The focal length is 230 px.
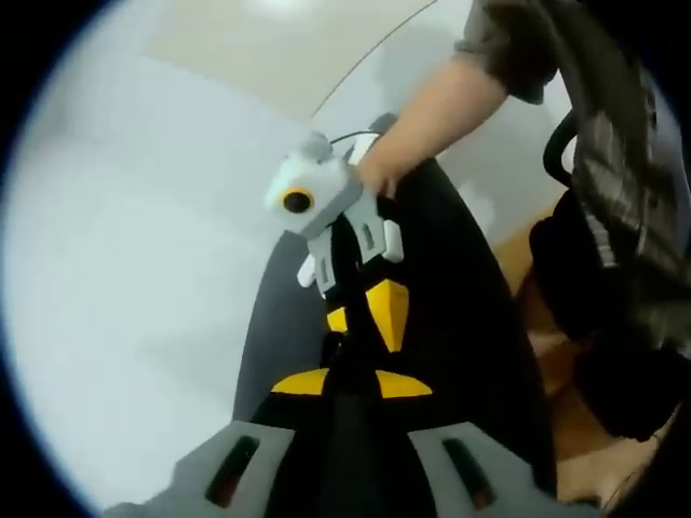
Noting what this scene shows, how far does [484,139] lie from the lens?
0.525 m

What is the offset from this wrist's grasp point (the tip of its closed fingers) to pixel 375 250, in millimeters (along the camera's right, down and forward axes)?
(20, -61, 46)

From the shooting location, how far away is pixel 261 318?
558 millimetres

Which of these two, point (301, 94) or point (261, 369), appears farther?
point (301, 94)

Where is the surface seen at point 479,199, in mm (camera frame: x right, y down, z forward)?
(446, -230, 687)

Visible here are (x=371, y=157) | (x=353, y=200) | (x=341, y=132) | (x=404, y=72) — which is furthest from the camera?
(x=341, y=132)

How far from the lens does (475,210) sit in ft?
2.376

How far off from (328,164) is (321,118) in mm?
489

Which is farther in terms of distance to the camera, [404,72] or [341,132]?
[341,132]

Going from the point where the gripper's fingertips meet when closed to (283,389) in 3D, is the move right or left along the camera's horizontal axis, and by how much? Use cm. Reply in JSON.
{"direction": "left", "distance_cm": 2.6}

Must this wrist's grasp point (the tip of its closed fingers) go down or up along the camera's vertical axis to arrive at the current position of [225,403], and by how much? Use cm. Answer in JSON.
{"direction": "down", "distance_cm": 35.0}

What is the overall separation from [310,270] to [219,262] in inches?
21.35

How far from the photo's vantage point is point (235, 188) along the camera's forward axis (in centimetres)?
69.0

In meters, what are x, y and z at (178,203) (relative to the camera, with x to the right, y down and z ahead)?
(-0.673, -0.238, 0.676)

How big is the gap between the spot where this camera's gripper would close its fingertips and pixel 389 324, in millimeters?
37

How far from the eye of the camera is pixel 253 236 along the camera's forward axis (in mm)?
862

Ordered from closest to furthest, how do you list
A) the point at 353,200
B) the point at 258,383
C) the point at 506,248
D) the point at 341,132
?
the point at 353,200, the point at 258,383, the point at 341,132, the point at 506,248

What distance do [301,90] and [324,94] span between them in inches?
2.52

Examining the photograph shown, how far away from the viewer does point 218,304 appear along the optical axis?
2.118 ft

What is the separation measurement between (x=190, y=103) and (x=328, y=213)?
693mm

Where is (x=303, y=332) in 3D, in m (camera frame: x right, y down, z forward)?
(-0.068, 0.095, 0.306)

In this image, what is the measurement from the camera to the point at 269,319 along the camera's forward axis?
48.4cm

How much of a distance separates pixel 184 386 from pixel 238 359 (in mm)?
204

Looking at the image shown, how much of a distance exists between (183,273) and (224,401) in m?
0.423

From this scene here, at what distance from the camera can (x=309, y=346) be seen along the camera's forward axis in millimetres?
276

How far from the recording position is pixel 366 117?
54.2 cm

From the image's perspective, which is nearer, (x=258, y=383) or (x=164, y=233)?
(x=258, y=383)
